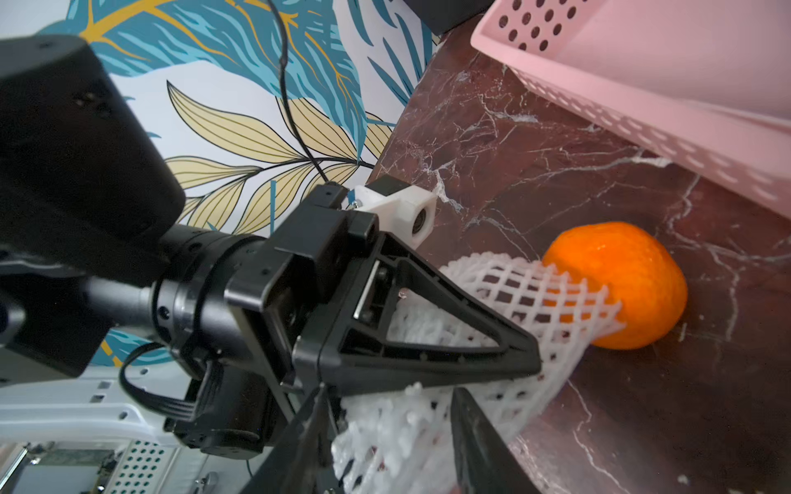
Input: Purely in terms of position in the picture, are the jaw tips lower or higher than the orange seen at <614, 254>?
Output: The jaw tips are lower in the picture.
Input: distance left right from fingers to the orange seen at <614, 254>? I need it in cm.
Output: Roughly 11.3 cm to the right.
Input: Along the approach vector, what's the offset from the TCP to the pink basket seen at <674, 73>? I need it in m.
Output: 0.152 m from the fingertips.
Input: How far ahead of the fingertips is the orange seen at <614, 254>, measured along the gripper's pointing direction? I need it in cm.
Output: Approximately 6.1 cm.
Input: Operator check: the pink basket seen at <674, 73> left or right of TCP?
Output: Right!
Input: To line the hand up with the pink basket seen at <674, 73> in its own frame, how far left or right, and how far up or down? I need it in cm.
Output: The gripper should go 19.0 cm to the right and 10.0 cm up.
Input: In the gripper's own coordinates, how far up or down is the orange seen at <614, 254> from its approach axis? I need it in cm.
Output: The gripper's vertical error to the orange seen at <614, 254>, expressed in its own frame, is 2.1 cm up.
